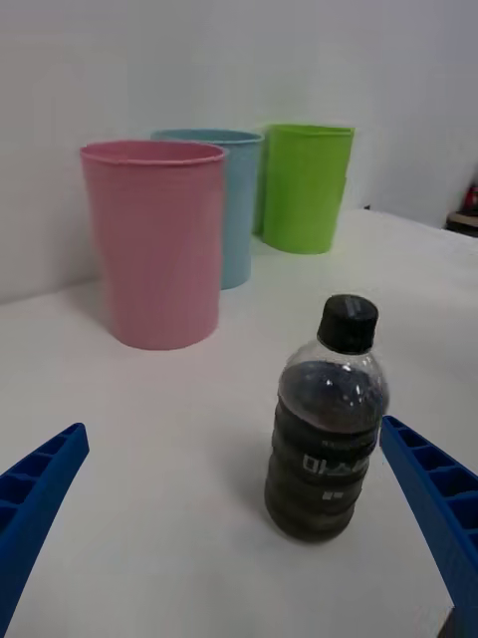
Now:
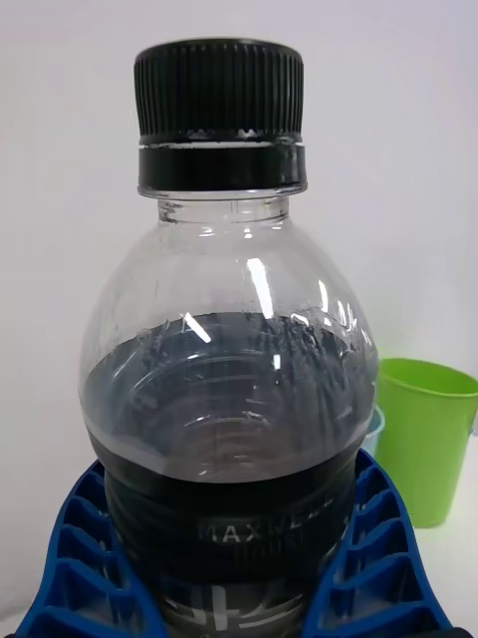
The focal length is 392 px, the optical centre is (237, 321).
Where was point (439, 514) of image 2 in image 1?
[326, 244]
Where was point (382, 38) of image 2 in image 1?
out of view
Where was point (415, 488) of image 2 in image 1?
[306, 223]
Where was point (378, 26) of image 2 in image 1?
out of view
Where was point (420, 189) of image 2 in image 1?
out of view
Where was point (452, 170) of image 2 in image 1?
out of view
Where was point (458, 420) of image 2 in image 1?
[336, 159]
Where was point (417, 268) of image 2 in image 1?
[309, 28]
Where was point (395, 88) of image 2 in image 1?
out of view
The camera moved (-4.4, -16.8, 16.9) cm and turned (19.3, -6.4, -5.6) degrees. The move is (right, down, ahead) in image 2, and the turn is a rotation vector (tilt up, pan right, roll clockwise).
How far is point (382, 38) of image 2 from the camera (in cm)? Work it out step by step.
In image 1: out of view, so can't triangulate
Estimated depth ≈ 49.8 cm
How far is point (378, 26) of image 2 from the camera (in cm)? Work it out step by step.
In image 1: out of view, so can't triangulate
Estimated depth ≈ 49.1 cm
